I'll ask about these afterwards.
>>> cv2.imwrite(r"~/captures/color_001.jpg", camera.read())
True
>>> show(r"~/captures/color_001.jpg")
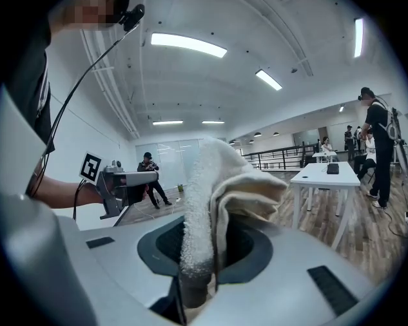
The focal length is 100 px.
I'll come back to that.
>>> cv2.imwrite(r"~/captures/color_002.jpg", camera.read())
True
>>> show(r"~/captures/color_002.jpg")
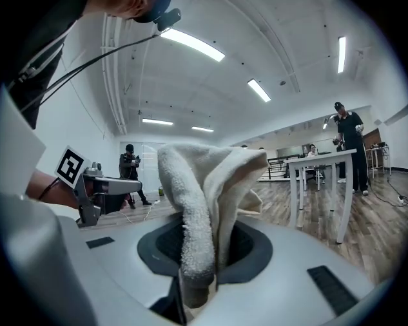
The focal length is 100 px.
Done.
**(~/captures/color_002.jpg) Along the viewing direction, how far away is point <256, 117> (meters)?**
4.11 meters.

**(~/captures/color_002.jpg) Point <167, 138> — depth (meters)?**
4.86 meters.

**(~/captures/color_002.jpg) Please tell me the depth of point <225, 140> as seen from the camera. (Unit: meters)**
5.83 meters.

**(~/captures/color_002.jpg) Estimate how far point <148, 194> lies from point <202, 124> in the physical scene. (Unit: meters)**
4.54 meters.

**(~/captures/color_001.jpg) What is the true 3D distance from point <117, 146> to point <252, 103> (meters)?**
6.05 meters.

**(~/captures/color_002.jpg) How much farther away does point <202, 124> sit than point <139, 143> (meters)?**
1.33 meters.

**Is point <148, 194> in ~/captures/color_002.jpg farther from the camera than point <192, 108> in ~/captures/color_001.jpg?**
Nope.

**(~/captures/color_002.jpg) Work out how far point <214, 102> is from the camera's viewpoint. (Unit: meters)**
3.88 meters.

